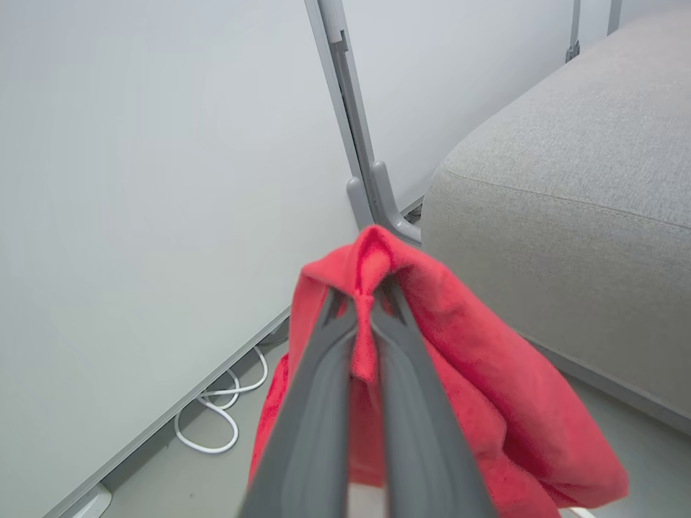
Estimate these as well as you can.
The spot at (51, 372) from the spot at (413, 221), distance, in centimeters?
~77.5 cm
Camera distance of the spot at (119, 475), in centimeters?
About 65.1 cm.
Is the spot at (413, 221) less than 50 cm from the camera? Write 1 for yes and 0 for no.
0
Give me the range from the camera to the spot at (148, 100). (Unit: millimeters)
Looks like 466 mm.
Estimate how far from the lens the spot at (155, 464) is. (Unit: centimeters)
Approximately 65.0 cm.
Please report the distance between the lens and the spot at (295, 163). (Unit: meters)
Somewhere near 0.642 m.
